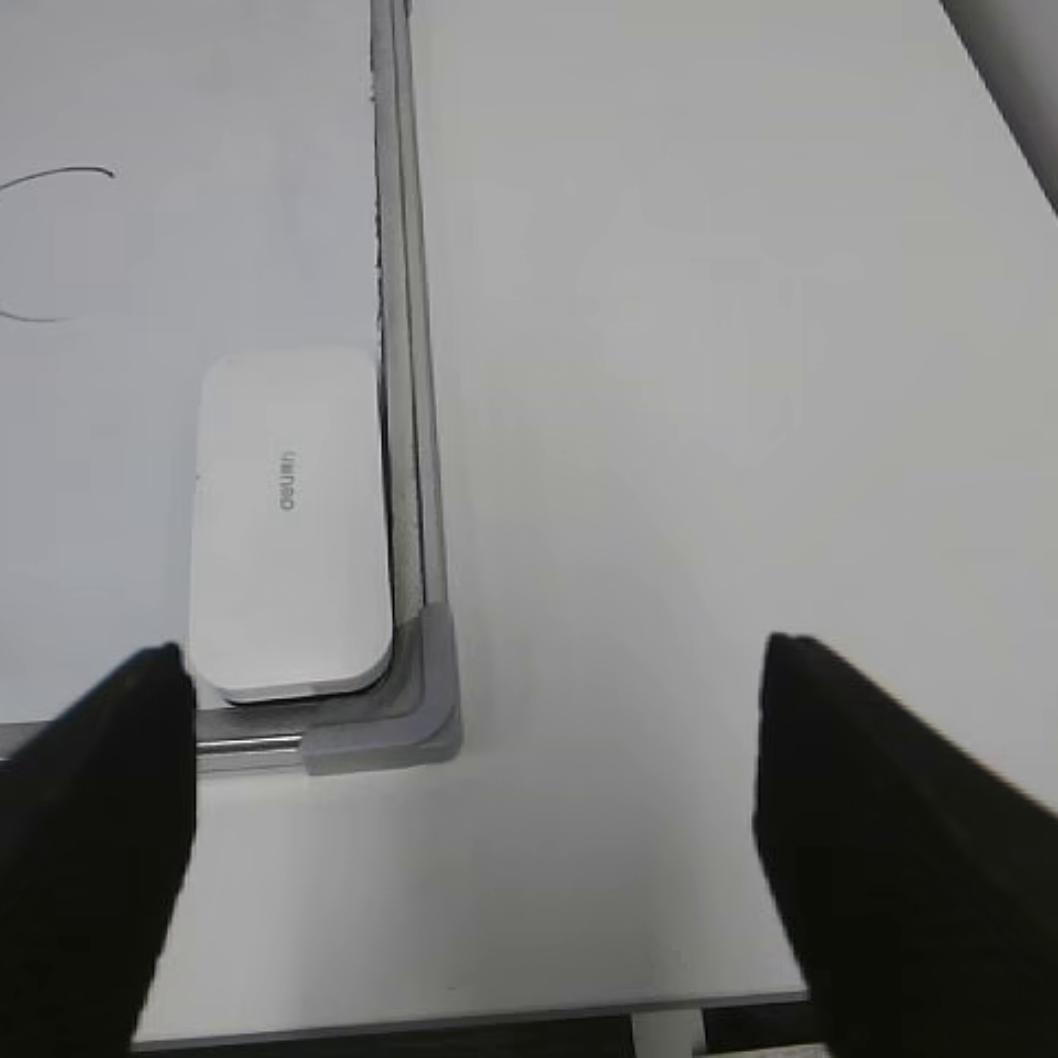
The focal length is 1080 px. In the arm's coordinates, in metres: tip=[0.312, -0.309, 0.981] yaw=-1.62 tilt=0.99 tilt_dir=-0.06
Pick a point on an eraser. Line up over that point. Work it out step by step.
Eraser: at (292, 519)
Where the gripper would land: (449, 984)
Error right in the image ≈ -0.049 m
Error up in the image ≈ 0.131 m
Image right, in the arm's axes = (cos(yaw), sin(yaw)) = (cos(-1.62), sin(-1.62)) = (-0.049, -0.999)
Image up, in the arm's axes = (-sin(yaw), cos(yaw)) = (0.999, -0.049)
Move = error right × image right + error up × image up = -0.049 × (-0.049, -0.999) + 0.131 × (0.999, -0.049) = (0.133, 0.043) m
Goal = tip + move = (0.312, -0.309) + (0.133, 0.043) = (0.445, -0.266) m
Length of the move = √(0.133² + 0.043²) = 0.140 m
Lined up already (within 0.02 m)? 0.140 ≥ 0.02, so no
